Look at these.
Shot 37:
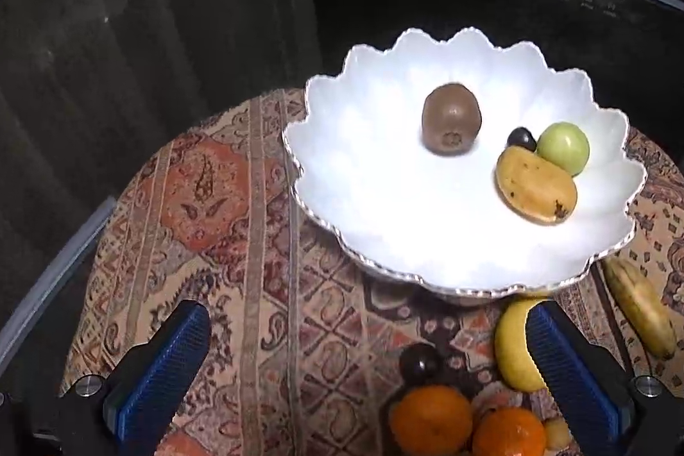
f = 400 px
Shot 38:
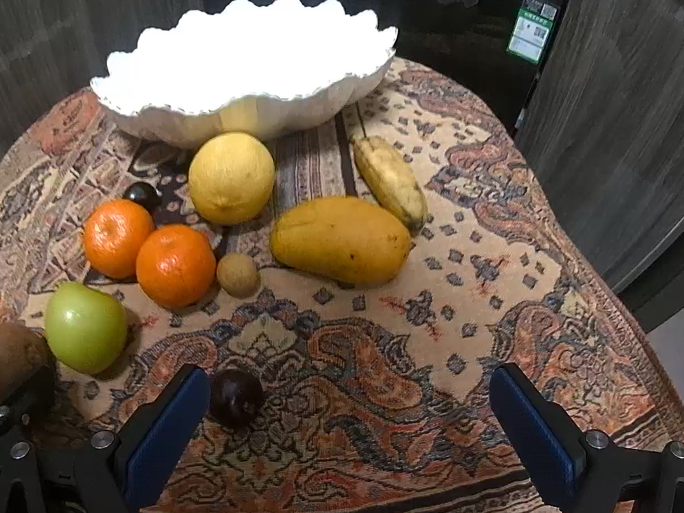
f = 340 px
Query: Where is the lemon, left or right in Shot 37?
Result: right
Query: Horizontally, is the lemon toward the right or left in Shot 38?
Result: left
